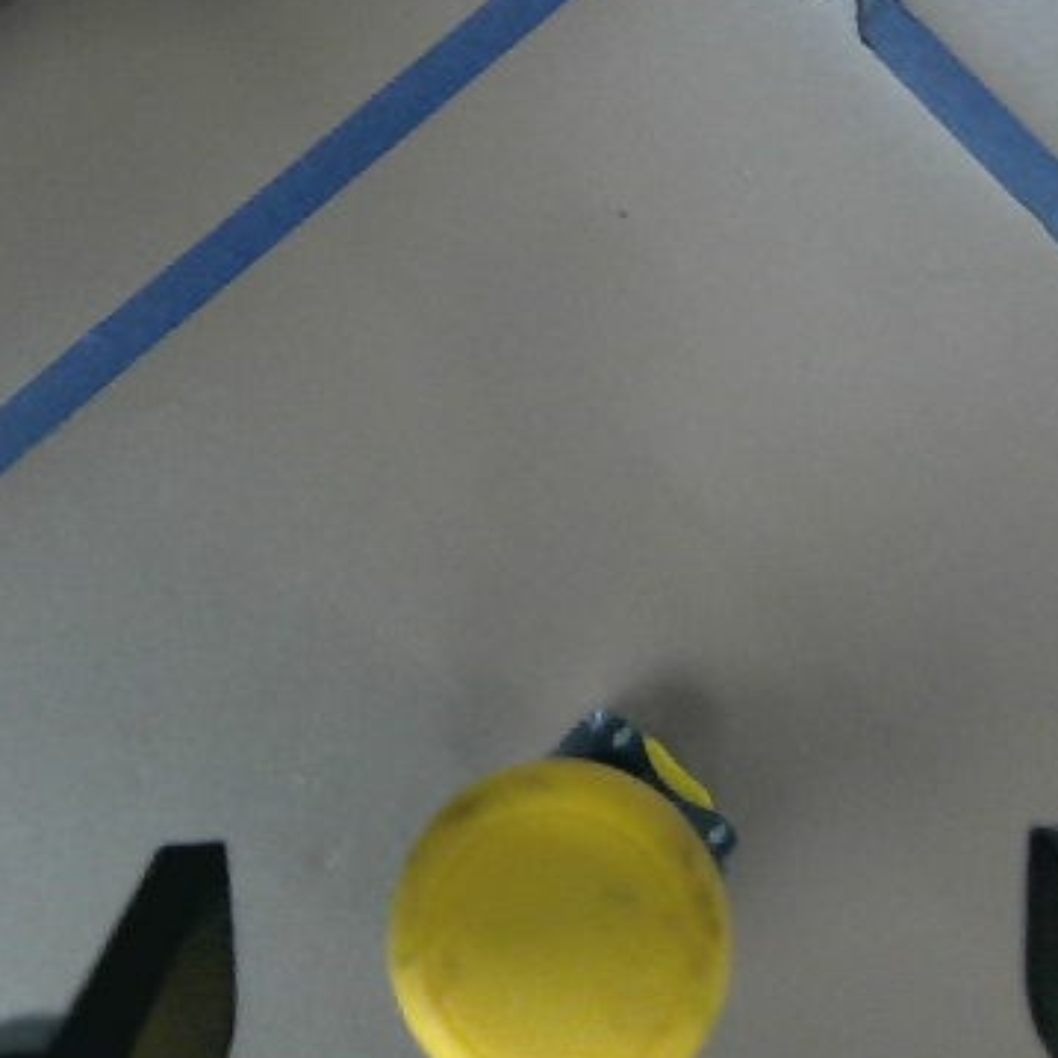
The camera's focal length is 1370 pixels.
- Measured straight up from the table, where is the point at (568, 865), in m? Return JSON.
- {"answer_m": 0.065}
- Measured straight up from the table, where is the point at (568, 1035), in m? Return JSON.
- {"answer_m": 0.066}
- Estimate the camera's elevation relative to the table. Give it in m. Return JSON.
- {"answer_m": 0.240}
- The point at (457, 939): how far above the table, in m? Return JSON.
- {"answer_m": 0.064}
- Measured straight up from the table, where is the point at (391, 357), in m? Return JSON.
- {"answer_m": 0.000}
